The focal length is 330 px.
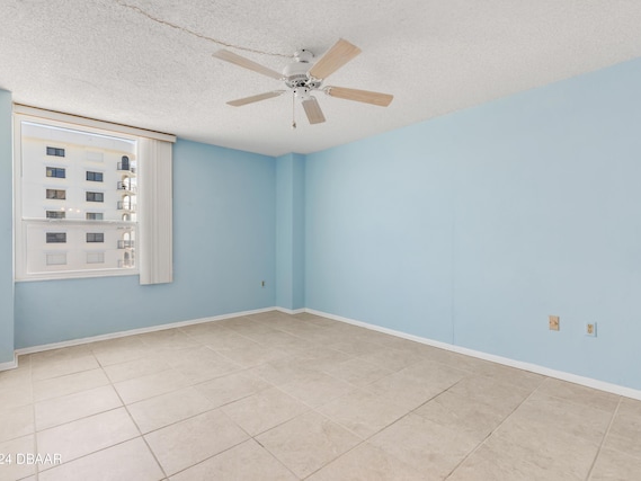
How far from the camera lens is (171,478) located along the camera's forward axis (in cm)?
169

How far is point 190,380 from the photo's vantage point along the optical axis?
2.87 metres

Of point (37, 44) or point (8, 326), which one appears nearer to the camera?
point (37, 44)

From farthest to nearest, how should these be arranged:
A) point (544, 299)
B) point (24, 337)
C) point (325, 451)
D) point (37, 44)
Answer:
point (24, 337) → point (544, 299) → point (37, 44) → point (325, 451)

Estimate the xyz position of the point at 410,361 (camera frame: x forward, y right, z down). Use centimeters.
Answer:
(326, 91, 120)

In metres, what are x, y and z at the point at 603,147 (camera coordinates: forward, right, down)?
(2.59, 2.30, -0.76)

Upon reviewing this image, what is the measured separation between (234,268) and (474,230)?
3.47 m

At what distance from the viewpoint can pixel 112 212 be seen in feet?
13.7

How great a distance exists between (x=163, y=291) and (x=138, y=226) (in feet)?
2.98

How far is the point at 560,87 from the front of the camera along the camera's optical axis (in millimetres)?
2799

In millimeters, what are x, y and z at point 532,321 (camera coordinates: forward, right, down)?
(2970, 1959, 748)

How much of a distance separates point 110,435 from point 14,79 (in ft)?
9.88

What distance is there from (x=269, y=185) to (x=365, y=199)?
1.83 m

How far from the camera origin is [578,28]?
81.6 inches

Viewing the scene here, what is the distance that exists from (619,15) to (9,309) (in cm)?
533

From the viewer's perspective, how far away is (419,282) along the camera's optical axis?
3.86 meters

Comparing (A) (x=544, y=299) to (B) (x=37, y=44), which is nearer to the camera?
(B) (x=37, y=44)

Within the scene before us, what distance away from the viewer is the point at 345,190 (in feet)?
15.7

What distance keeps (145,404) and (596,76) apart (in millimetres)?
4365

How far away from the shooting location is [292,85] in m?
2.37

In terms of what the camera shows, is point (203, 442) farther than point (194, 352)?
No

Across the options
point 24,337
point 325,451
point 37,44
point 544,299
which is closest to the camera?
point 325,451

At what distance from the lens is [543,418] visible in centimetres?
219
